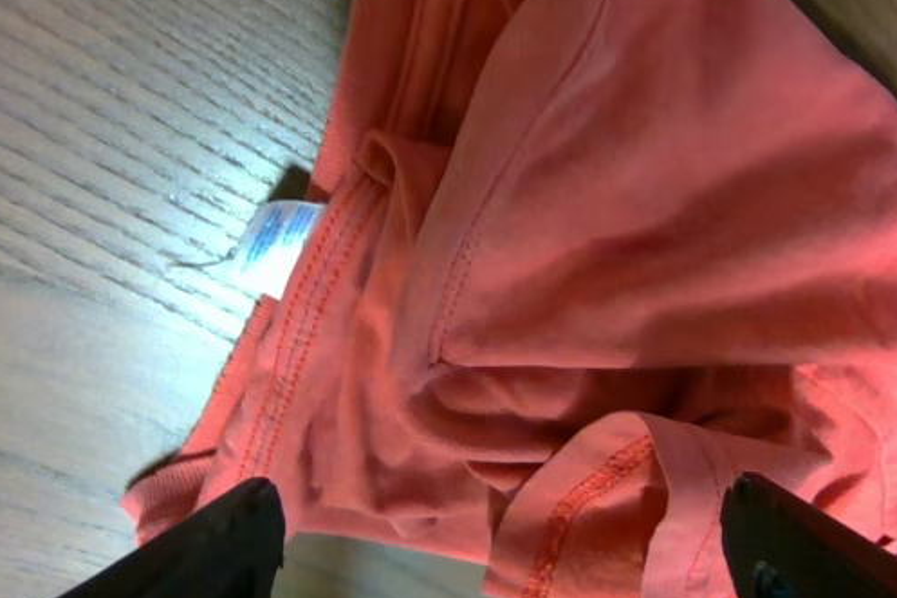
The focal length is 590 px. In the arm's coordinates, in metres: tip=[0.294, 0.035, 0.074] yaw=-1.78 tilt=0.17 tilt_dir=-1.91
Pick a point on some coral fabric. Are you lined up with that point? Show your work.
Coral fabric: pixel (666, 277)
Going straight down, the gripper lands at: (462, 333)
Offset right in the image ≈ 0.053 m
Offset up in the image ≈ 0.010 m
Image right, in the arm's axes = (cos(yaw), sin(yaw)) = (cos(-1.78), sin(-1.78)) = (-0.208, -0.978)
Image up, in the arm's axes = (-sin(yaw), cos(yaw)) = (0.978, -0.208)
Move = offset right × image right + offset up × image up = 0.053 × (-0.208, -0.978) + 0.010 × (0.978, -0.208) = (-0.001, -0.054) m
Goal = tip + move = (0.294, 0.035) + (-0.001, -0.054) = (0.293, -0.019) m
Distance to move = √((-0.001)² + (-0.054)²) = 0.054 m
Lined up (within 0.02 m)? 0.054 ≥ 0.02, so no
